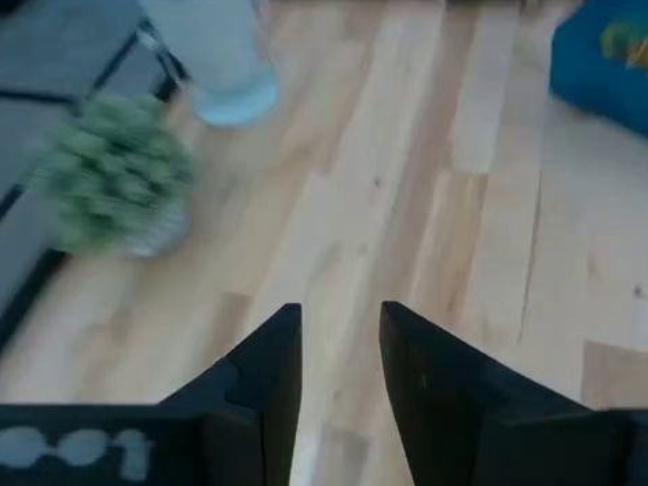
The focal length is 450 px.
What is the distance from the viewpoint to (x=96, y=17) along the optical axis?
97.00 inches

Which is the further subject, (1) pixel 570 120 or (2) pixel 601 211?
(1) pixel 570 120

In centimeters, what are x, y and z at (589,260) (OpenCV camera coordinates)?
(21.5, 1.5, 36.9)

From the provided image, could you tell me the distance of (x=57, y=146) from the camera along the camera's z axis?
0.352m

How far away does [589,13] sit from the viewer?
1.431 feet

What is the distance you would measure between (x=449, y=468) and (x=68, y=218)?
372mm

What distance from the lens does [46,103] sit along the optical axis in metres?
2.103

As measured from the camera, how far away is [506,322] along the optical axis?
35.4cm

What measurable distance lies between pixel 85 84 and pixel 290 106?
205.3cm

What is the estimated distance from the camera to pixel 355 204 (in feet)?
1.438

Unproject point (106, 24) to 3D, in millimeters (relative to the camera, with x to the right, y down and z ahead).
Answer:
(-1206, -1214, 2406)

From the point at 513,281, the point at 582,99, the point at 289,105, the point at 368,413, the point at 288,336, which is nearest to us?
the point at 288,336

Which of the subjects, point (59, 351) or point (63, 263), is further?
point (63, 263)

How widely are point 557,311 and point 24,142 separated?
7.544 feet

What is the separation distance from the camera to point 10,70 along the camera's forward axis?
7.639 feet

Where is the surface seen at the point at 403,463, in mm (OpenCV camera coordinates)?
(56, 155, 314)

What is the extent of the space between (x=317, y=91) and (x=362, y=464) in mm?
405

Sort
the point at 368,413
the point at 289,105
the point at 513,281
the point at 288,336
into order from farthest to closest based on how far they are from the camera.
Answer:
the point at 289,105, the point at 513,281, the point at 368,413, the point at 288,336

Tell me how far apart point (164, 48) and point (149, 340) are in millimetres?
316

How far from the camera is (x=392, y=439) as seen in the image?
323mm

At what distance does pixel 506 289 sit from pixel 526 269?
26 mm

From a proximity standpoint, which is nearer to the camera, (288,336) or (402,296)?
(288,336)

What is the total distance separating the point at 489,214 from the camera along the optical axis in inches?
16.05
